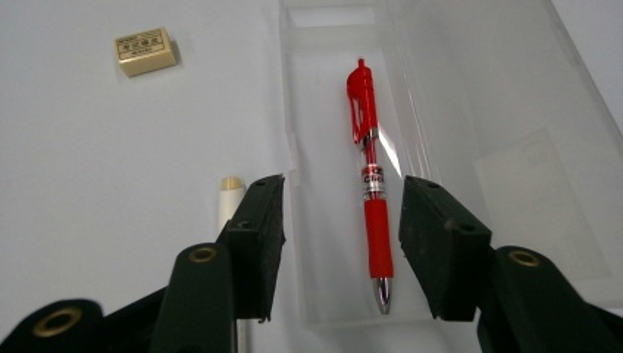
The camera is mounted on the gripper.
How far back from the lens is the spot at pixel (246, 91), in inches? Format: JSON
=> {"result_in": 7.9}
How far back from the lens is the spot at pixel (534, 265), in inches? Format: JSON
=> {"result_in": 2.5}
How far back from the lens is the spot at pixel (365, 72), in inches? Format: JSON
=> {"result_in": 7.6}
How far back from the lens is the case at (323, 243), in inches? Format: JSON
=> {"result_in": 6.5}
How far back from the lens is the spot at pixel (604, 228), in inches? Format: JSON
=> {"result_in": 4.0}
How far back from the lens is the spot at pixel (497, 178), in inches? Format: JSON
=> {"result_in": 5.3}
